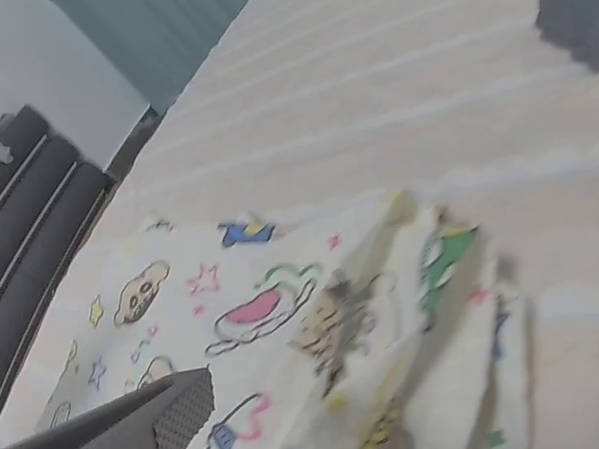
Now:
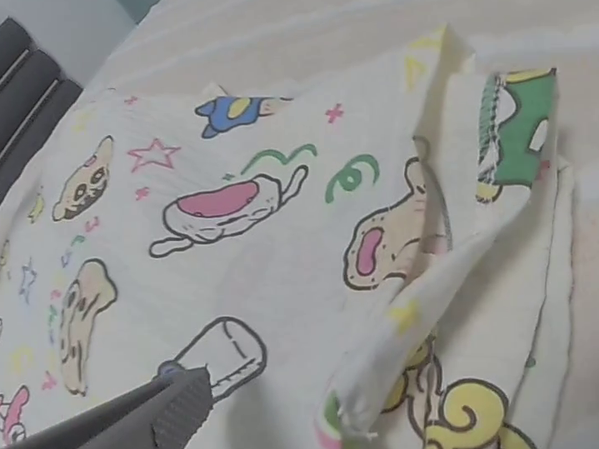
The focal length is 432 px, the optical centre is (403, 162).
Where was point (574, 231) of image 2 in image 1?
[535, 341]
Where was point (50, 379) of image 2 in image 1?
out of view
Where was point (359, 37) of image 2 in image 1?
[363, 163]
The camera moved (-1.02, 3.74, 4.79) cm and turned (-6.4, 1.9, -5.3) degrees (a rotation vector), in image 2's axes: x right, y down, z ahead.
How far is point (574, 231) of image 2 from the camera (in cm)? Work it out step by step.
Same point in image 1: (535, 341)
Lens distortion: too large to triangulate
Depth by eye: about 12.6 cm
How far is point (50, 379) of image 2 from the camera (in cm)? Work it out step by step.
Same point in image 1: out of view, so can't triangulate
Depth by eye: about 11.9 cm
